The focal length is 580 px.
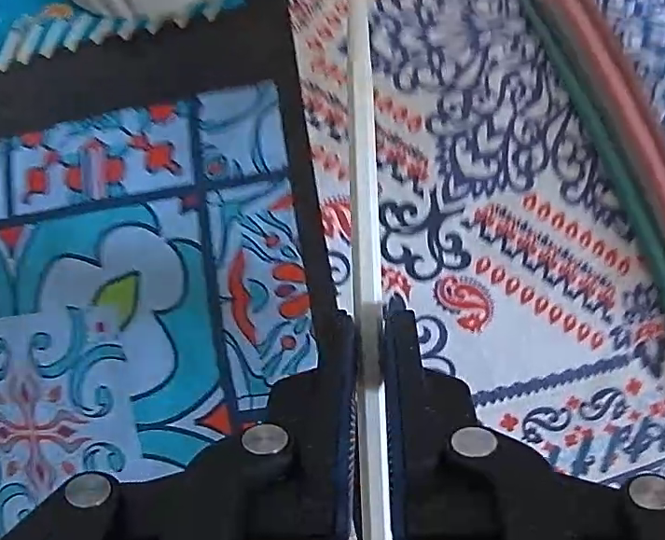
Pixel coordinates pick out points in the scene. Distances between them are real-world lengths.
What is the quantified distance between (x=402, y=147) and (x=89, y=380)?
0.388 feet

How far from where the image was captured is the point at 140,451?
0.159 meters

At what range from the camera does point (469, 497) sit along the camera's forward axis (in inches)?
3.04

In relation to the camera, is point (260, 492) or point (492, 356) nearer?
point (260, 492)

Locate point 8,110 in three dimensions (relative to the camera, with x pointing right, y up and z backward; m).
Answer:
(-0.115, 0.051, -0.173)

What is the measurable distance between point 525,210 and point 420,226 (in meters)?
0.032

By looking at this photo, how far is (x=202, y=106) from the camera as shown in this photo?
0.558 feet

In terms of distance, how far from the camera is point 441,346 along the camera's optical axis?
160mm

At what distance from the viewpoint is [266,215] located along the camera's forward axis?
0.166 m

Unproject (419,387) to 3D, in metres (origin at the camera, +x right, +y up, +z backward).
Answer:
(0.015, -0.021, -0.098)

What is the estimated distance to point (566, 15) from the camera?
16.5 cm

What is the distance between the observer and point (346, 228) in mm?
164

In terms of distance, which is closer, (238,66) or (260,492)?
(260,492)

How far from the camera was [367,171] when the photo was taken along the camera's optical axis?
0.134 meters

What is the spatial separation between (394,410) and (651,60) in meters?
0.156

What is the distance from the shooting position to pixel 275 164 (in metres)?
0.167

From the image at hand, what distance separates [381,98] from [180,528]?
5.37 inches

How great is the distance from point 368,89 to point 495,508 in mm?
102

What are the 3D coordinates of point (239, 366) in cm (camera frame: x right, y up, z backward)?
(-2.6, -2.8, -16.0)

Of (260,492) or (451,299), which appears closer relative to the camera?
(260,492)

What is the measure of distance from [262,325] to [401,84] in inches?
3.29
